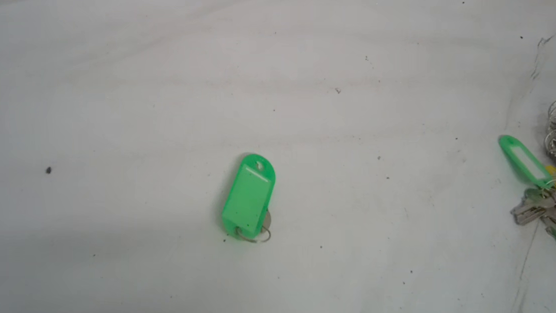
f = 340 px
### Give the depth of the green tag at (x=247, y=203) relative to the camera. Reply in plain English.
I'd say 17.3 cm.

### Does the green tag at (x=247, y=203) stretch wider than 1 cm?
Yep

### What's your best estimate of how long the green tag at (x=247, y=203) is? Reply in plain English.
My estimate is 4.5 cm.

